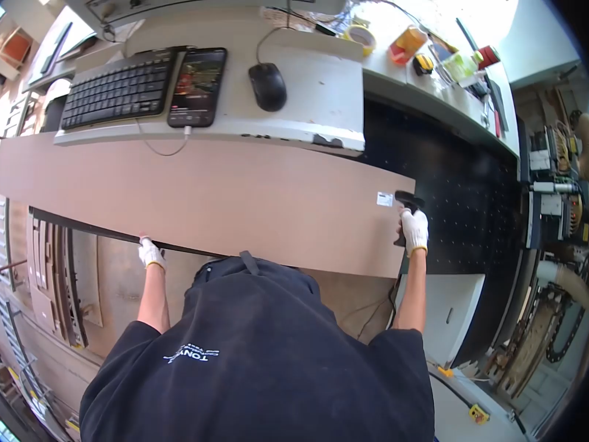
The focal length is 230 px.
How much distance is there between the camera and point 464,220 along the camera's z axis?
0.79 m

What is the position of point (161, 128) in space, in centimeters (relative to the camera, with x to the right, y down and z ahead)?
(-20.8, -14.9, 29.4)

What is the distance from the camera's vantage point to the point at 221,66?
0.30m

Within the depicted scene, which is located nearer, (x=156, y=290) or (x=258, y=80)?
(x=258, y=80)

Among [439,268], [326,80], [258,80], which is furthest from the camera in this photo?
[439,268]

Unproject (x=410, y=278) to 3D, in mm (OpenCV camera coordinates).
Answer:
(288, 139, 495)

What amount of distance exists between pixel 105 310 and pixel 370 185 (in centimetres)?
218.8

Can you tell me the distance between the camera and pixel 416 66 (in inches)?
19.69

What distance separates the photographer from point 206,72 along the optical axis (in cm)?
29.7

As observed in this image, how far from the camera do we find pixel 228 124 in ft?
1.05

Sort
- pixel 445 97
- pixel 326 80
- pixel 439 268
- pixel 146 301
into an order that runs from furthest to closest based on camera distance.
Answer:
pixel 439 268 → pixel 445 97 → pixel 146 301 → pixel 326 80

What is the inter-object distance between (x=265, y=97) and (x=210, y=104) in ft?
0.28

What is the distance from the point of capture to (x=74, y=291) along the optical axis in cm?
104.2

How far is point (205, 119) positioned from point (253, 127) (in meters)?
0.08

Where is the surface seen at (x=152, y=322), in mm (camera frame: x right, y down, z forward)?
(-302, 223, 385)

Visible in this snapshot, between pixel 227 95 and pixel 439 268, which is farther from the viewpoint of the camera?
pixel 439 268

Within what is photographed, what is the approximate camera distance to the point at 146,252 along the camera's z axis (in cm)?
55.3

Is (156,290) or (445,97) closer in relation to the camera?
(156,290)

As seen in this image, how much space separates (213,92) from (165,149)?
0.391 feet

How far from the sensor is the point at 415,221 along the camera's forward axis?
1.715 feet

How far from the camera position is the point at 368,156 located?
698 millimetres

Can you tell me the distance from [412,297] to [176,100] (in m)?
0.63

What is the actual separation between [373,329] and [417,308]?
1.41m
